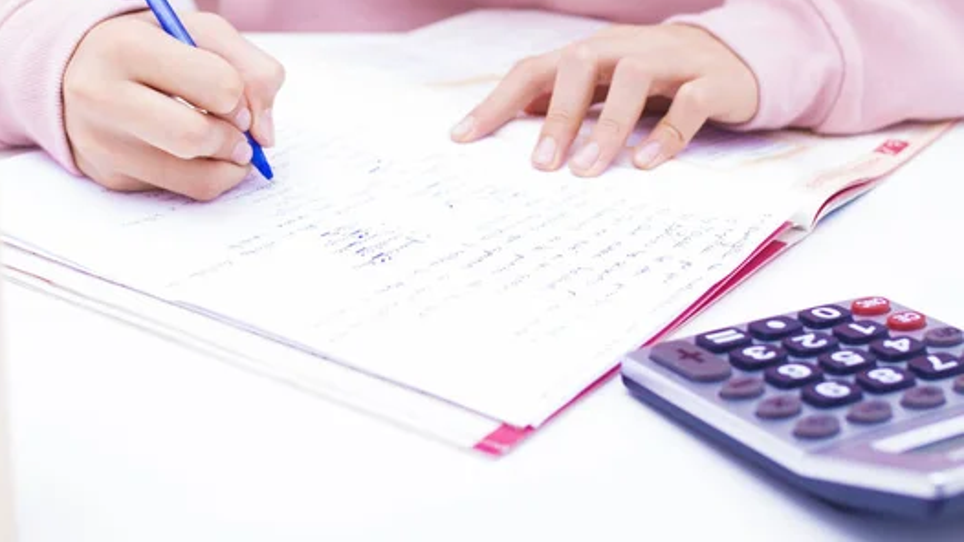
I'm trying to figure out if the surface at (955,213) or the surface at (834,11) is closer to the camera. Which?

The surface at (955,213).

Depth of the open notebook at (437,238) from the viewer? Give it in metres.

0.660 m.

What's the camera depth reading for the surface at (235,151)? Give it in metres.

0.684 m.

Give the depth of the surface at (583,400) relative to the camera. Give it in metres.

0.568 m.

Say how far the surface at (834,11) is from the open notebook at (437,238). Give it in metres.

0.316 m.

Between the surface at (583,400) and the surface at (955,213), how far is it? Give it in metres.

0.249 m.

